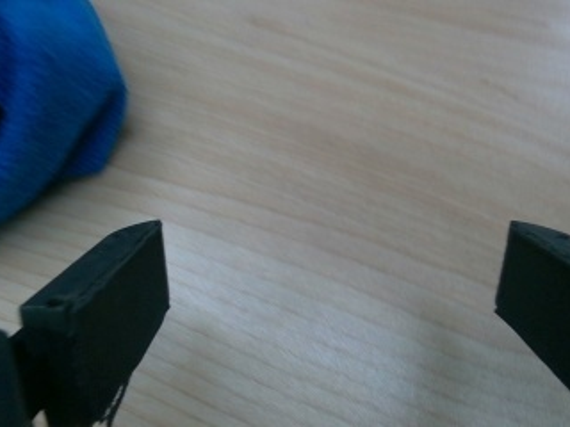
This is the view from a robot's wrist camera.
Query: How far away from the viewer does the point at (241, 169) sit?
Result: about 147 mm
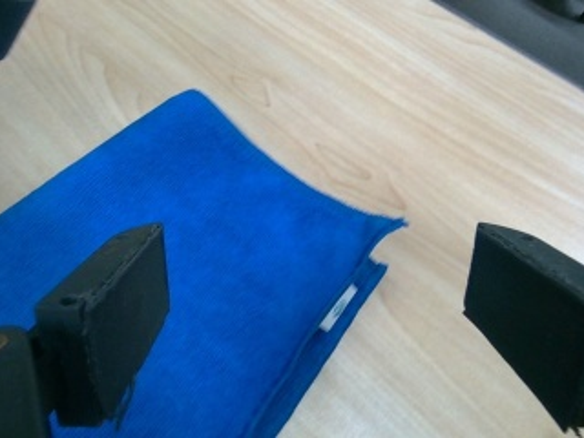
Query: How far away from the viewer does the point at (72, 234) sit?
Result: about 169 mm
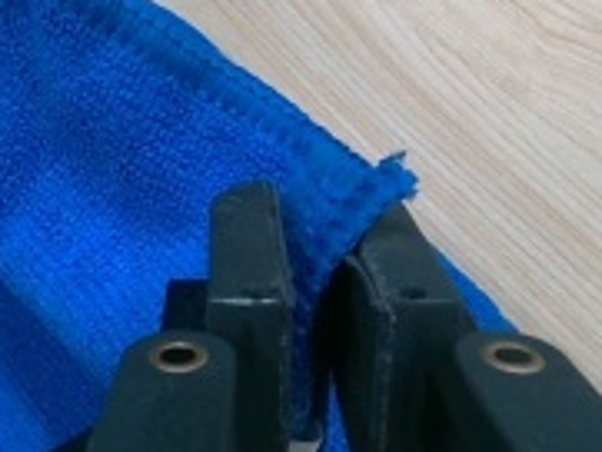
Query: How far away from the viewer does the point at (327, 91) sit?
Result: about 230 mm
